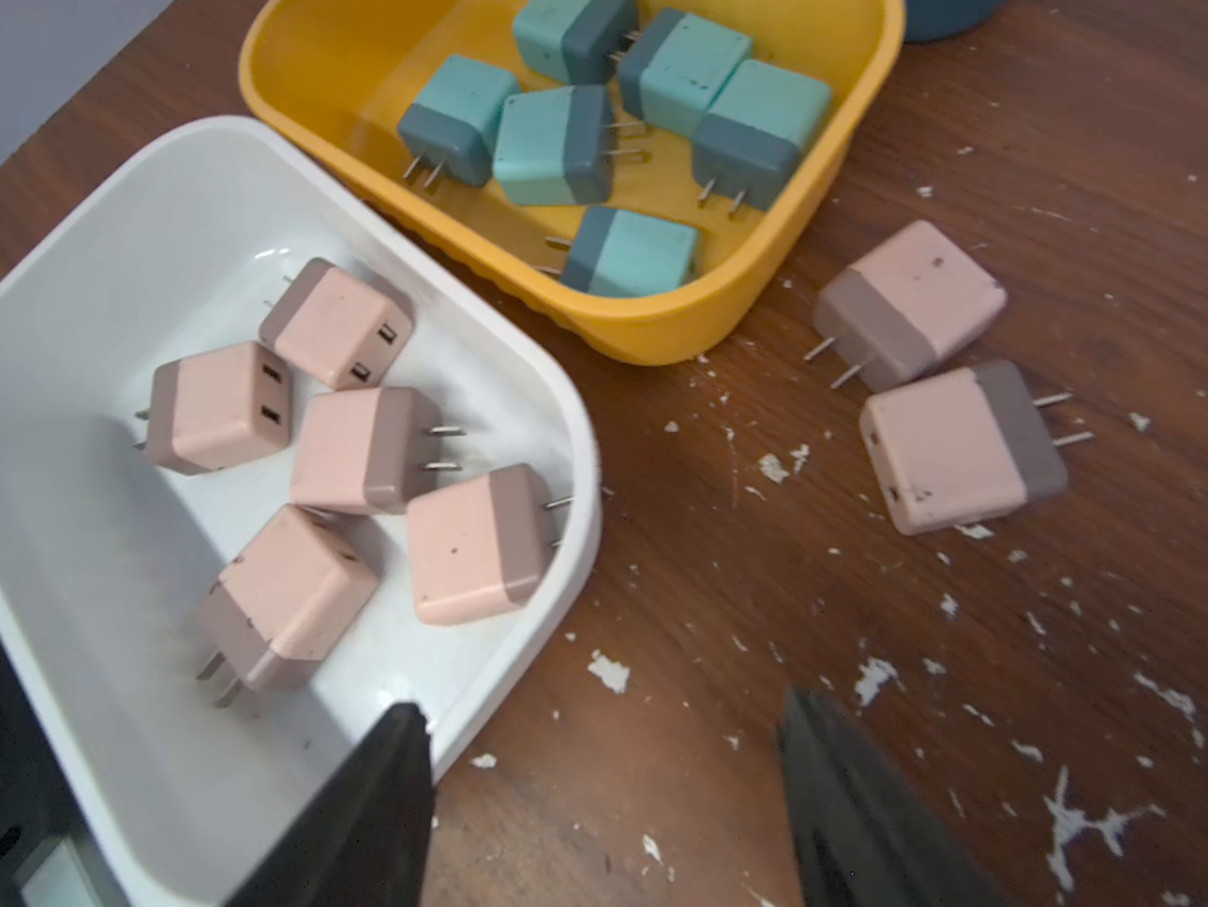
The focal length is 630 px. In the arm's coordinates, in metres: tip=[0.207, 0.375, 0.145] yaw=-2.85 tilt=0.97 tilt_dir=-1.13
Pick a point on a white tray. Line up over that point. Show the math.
White tray: pixel (242, 128)
Going straight down, the gripper lands at: (670, 742)
Error right in the picture ≈ -0.154 m
Error up in the picture ≈ 0.202 m
Picture right, in the arm's axes = (cos(yaw), sin(yaw)) = (cos(-2.85), sin(-2.85)) = (-0.958, -0.287)
Picture up, in the arm's axes = (-sin(yaw), cos(yaw)) = (0.287, -0.958)
Move = error right × picture right + error up × picture up = -0.154 × (-0.958, -0.287) + 0.202 × (0.287, -0.958) = (0.206, -0.149) m
New position = tip + move = (0.207, 0.375) + (0.206, -0.149) = (0.413, 0.226) m
Length of the move = √(0.206² + (-0.149)²) = 0.254 m
Lined up before moving (within 0.02 m)? 0.254 ≥ 0.02, so no
